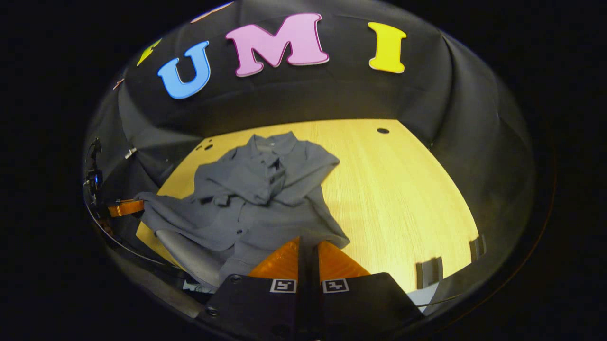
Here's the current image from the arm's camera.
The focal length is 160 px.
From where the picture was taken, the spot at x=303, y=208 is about 31.0cm away.
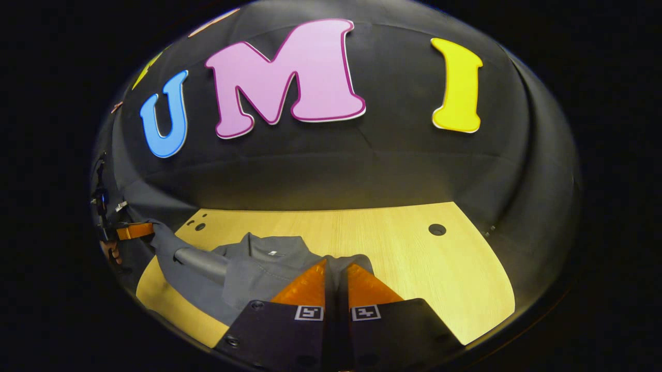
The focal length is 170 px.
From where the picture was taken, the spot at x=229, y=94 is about 26.0cm away.
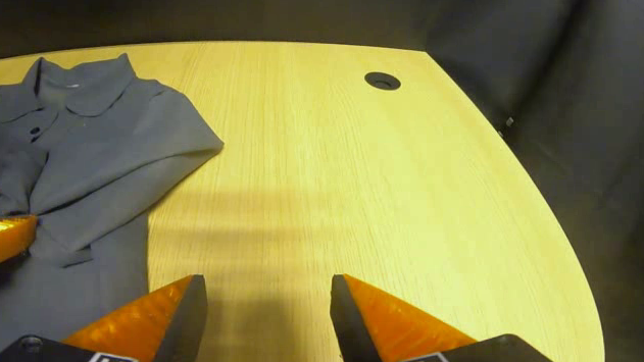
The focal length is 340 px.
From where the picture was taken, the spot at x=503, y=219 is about 29.8cm away.
